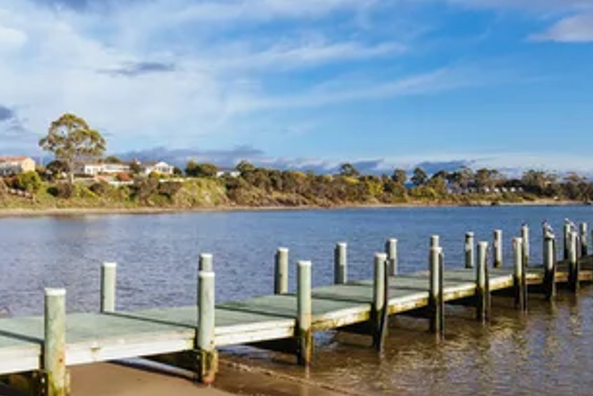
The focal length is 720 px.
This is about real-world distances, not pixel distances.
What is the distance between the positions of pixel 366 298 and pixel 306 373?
3705mm

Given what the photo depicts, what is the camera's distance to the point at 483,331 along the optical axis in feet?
58.5

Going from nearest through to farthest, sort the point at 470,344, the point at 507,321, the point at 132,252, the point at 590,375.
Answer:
the point at 590,375
the point at 470,344
the point at 507,321
the point at 132,252

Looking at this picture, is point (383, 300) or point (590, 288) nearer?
point (383, 300)

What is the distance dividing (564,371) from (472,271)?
340 inches

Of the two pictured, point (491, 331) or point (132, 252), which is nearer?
point (491, 331)

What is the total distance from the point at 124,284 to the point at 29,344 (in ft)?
46.4

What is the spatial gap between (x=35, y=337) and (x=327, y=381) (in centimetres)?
490

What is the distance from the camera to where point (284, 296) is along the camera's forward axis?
1549 centimetres

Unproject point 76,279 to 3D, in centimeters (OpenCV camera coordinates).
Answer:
(-766, 284, 2417)

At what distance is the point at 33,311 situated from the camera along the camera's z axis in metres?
17.2

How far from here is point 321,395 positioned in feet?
36.1

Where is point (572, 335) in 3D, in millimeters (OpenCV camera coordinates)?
(6374, 3209, 17732)

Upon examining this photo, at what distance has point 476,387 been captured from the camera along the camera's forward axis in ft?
40.2

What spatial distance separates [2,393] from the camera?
30.4 ft

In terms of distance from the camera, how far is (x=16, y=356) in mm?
8541

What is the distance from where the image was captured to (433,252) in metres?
16.9

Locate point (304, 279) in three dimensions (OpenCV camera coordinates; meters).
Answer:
(0.11, 1.40, 12.47)

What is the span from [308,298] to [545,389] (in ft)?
13.5

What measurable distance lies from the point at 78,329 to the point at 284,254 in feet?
21.6

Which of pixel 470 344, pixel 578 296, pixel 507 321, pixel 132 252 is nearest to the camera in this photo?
pixel 470 344

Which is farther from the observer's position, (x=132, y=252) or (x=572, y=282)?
(x=132, y=252)

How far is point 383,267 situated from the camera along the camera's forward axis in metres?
14.6
